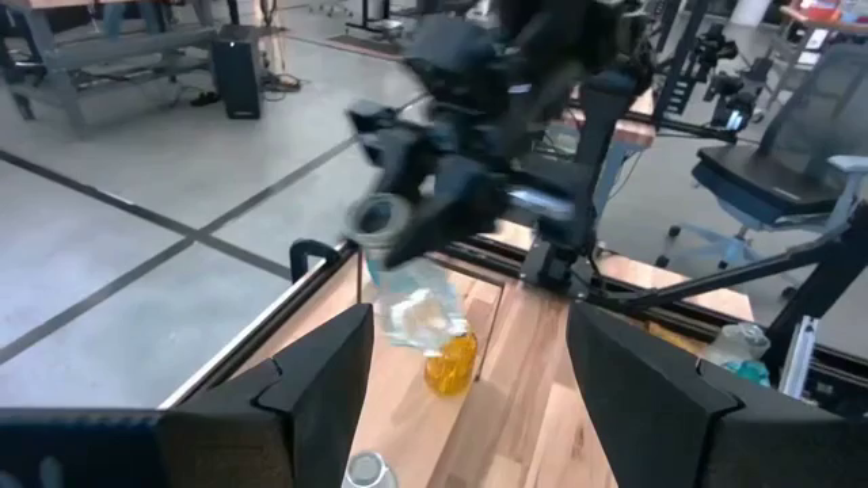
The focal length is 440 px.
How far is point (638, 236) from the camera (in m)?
2.517
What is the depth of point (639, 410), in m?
0.076
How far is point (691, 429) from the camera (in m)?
0.064
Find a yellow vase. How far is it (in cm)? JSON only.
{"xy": [448, 368], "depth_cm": 53.3}
